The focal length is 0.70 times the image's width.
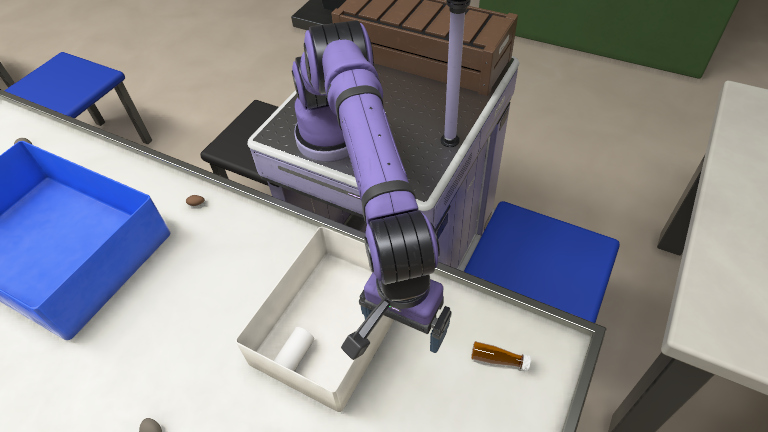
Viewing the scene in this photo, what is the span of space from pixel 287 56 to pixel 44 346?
2.477m

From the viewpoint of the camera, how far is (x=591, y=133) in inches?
112.12

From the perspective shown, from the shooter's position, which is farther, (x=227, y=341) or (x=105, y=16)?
(x=105, y=16)

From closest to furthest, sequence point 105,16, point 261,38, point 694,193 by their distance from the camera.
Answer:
point 694,193 < point 261,38 < point 105,16

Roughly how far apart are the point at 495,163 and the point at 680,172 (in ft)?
4.129

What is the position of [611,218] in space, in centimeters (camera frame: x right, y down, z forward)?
(104.0, 1.1, 248.8)

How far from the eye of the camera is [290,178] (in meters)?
1.543

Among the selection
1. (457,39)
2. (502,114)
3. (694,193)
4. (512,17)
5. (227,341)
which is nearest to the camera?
(457,39)

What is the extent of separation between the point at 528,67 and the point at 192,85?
2.015 meters

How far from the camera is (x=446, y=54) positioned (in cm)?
156.7

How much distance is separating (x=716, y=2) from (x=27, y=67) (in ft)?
13.248

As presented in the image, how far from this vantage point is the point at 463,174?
153.3 cm

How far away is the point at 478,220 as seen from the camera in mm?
2139

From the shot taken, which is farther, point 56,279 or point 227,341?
point 56,279

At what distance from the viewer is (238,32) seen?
3626 mm

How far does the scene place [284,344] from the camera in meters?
1.312

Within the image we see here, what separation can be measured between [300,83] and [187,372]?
0.735 meters

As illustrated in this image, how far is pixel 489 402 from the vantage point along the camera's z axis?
3.944 feet

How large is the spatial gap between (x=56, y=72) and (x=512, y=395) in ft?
8.586

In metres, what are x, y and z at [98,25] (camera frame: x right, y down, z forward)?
(-1.977, -1.319, 3.769)

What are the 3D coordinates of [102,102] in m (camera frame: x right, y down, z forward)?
(-1.665, -0.671, 3.219)

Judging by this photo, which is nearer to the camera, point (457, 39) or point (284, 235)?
point (457, 39)

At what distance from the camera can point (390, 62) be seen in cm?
168.9
